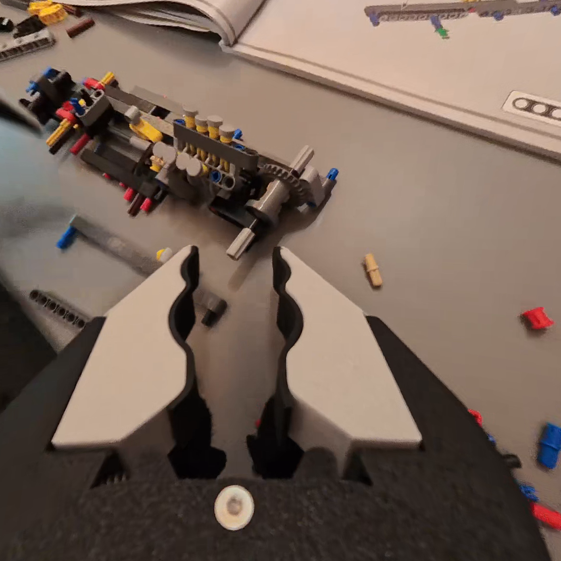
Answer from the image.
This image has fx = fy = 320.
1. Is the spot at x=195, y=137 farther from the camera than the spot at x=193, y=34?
No.
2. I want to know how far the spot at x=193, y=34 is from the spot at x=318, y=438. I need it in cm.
27.5
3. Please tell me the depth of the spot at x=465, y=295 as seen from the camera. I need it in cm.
16.0
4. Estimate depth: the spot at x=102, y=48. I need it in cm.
23.9
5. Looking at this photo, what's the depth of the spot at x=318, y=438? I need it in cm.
6.9
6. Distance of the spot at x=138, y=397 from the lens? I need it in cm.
6.7
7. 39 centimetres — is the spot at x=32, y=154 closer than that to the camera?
Yes.
